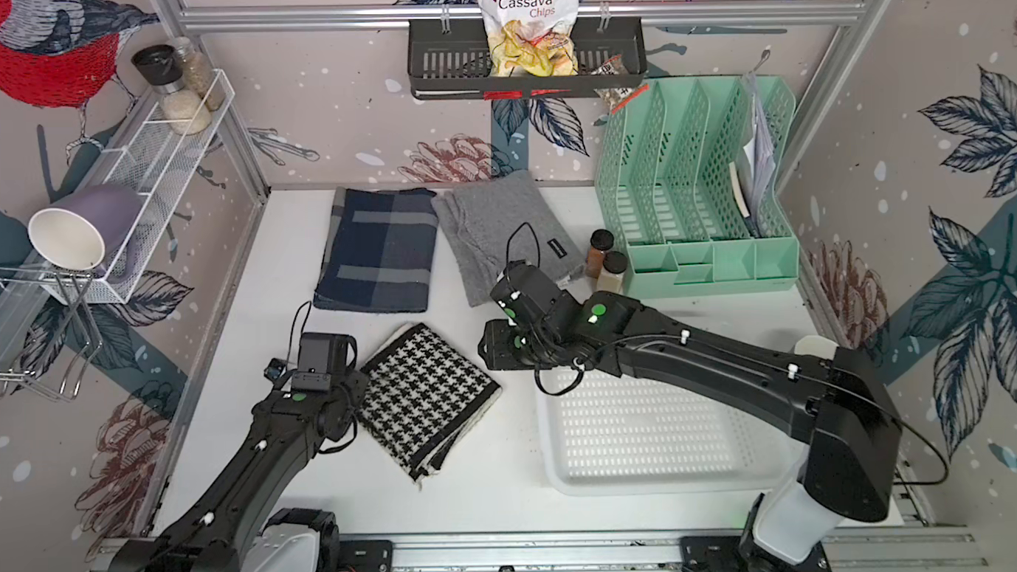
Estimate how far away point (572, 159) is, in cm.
123.7
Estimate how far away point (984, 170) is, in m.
0.737
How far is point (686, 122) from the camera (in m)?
1.096
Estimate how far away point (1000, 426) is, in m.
0.722
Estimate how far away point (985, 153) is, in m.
0.735
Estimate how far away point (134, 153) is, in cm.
80.3
